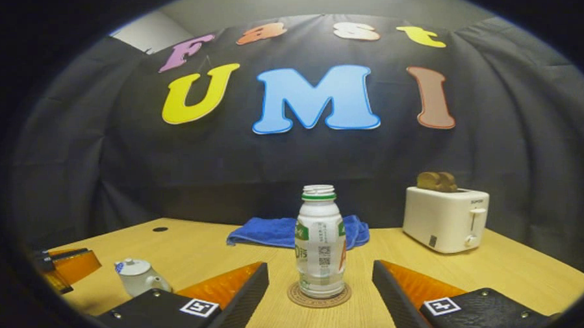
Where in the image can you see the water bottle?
[320, 243]

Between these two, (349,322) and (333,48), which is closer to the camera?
(349,322)

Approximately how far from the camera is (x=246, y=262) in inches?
13.58

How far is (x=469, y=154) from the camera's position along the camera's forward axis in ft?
1.61

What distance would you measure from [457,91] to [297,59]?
1.807 feet

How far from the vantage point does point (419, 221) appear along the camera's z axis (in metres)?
0.40

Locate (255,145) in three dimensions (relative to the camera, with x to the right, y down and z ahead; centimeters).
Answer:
(-10.8, -6.2, 60.9)

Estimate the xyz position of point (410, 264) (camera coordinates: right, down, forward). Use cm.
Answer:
(21.3, 20.5, 29.1)

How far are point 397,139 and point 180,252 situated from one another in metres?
0.65

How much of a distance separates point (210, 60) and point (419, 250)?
0.93 m

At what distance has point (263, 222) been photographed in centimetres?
54.1

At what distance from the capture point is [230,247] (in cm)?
41.8

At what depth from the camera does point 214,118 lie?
639 millimetres

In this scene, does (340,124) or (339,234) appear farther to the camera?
(340,124)

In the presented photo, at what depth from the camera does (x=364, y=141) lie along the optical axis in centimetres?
55.5

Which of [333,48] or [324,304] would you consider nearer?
[324,304]

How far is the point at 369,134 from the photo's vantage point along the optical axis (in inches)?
21.77

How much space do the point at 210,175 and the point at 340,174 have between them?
15.95 inches
